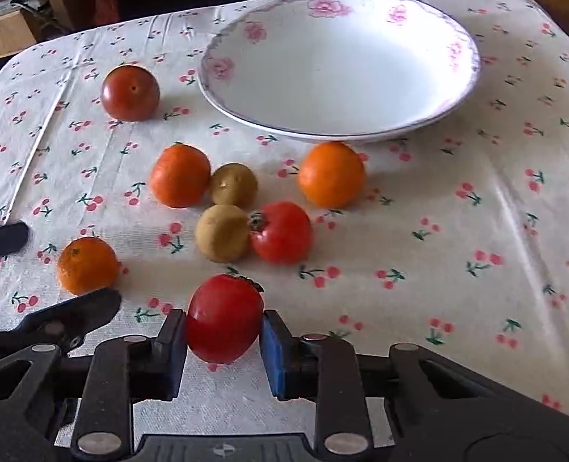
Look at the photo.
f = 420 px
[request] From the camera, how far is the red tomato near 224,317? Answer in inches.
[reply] 5 inches from the camera.
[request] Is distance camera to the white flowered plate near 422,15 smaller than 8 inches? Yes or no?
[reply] no
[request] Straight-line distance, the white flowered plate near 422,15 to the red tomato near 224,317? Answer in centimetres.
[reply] approx 26 centimetres
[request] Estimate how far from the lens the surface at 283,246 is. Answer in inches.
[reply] I'd estimate 7 inches.
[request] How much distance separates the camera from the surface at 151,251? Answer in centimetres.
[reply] It's roughly 21 centimetres from the lens.
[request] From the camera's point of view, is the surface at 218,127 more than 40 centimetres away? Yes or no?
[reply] no
